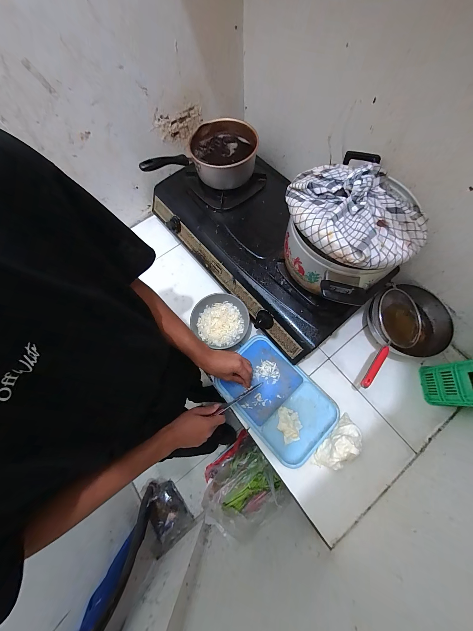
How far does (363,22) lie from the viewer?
0.393 m

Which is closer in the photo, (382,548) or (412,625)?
(412,625)

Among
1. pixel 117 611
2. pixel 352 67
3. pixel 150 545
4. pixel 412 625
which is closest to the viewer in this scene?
pixel 412 625

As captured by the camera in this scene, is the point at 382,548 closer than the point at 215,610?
Yes

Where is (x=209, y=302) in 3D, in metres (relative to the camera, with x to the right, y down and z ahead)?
(-0.079, -0.038, 0.661)

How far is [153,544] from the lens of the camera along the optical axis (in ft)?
3.556

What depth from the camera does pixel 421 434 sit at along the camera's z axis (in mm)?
564

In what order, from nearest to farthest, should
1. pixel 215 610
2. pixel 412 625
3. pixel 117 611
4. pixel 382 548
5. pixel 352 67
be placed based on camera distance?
pixel 412 625
pixel 382 548
pixel 352 67
pixel 215 610
pixel 117 611

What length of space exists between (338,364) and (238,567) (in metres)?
0.791

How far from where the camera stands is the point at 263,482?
0.872m

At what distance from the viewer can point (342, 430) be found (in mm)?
534

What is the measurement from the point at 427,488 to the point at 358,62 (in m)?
0.906

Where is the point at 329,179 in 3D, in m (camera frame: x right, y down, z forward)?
(0.169, -0.248, 0.409)

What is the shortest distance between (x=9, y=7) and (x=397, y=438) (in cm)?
113.1

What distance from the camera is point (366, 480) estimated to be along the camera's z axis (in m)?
0.534

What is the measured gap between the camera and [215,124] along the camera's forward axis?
643 millimetres

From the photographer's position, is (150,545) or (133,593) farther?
(150,545)

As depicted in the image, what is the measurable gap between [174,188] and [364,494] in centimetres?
97.3

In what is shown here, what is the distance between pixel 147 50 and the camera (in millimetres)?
497

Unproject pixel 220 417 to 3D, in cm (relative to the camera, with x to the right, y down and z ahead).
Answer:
(-3.8, 23.9, 52.3)

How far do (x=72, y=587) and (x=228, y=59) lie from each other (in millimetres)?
1604

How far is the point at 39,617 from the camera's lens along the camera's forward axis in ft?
1.991

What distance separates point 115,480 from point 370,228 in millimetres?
598
